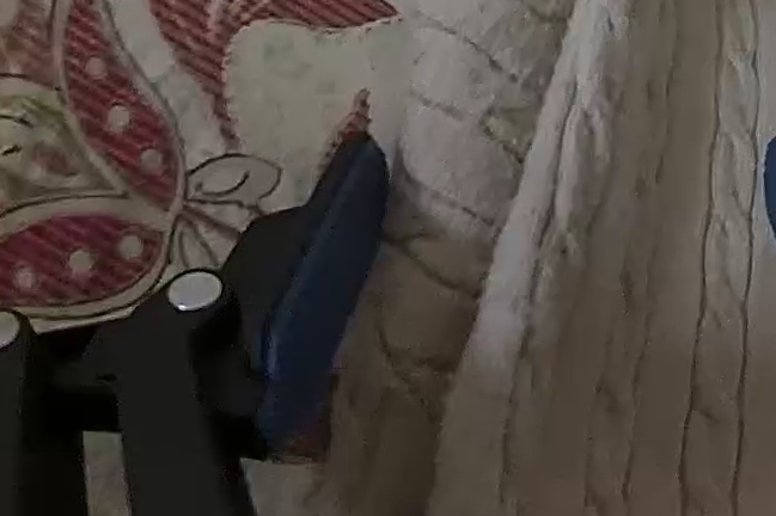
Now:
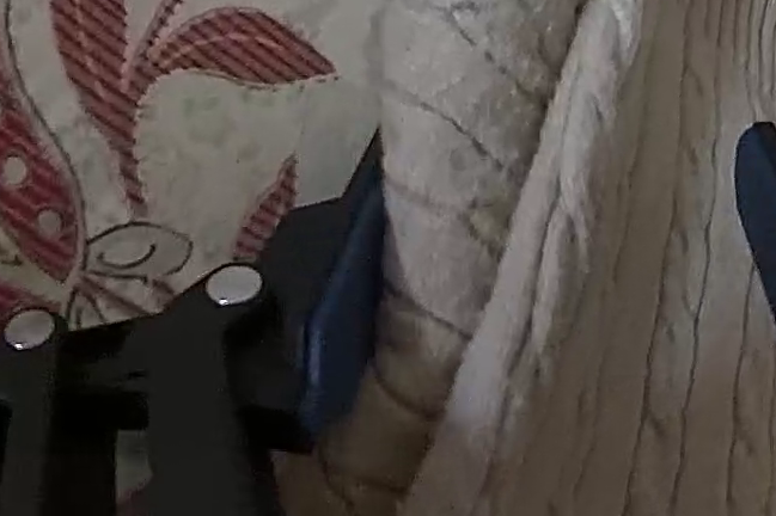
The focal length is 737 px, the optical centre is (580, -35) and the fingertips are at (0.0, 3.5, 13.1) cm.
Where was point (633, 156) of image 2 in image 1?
[669, 61]
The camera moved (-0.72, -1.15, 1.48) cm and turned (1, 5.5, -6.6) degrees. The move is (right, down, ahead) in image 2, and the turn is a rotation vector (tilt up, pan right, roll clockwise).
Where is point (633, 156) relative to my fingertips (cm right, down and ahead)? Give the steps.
Match in image 1: (669, 61)
Lens distortion: small
Corrected for the turn = (669, 61) rotated by (-1, -5.5, 6.6) degrees = (586, 79)
Shift in y = 79 - 156 = -77 px
Pixels from centre = 79 - (-35) = 114 px
Depth = (focal length · move down - pixels from centre · move ahead) / shift = (737 · (-1.15) - 114 · 1.48) / (-77) = (-847.55 - 168.72) / (-77) = -1016.27 / (-77) = 13.2 cm
Right of the camera = (x - centre x) · depth / focal length = (633 - 580) · 13.2 / 737 = 0.9 cm
Down from the camera = (y - centre y) · depth / focal length = (156 - (-35)) · 13.2 / 737 = 3.4 cm
From the fingertips = (right, down, depth) - fingertips = (0.9, 3.4, 13.2) - (0.0, 3.5, 13.1) = (0.9, -0.1, 0.1) cm
Is that point where the fingertips would close? yes
